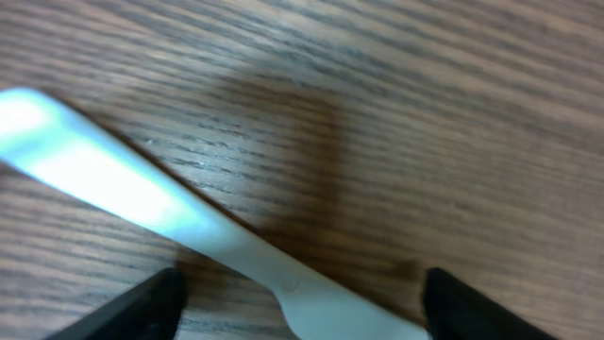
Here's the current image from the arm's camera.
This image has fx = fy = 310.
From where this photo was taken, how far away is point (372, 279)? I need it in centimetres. 10.2 centimetres.
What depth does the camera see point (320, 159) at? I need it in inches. 3.8 inches.
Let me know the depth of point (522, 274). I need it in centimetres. 10.5 centimetres.
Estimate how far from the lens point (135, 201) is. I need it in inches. 3.6 inches.
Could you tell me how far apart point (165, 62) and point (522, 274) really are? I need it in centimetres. 13.5 centimetres.
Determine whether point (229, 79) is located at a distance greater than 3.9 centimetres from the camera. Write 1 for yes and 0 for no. 1
